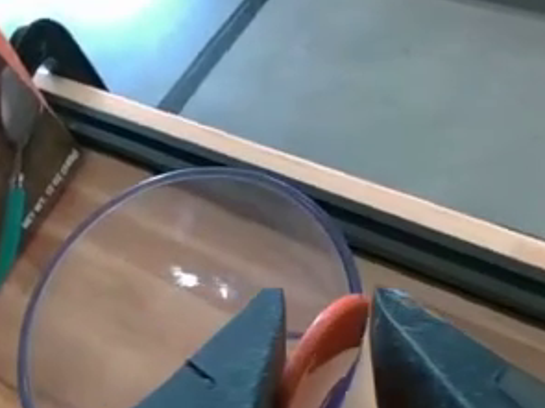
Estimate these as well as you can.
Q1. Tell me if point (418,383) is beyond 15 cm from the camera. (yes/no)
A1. no

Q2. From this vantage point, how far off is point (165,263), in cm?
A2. 32.6 cm

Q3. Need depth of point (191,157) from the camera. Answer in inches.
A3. 13.8 in

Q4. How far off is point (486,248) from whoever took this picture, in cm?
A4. 27.4 cm

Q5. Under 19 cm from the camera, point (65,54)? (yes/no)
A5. no

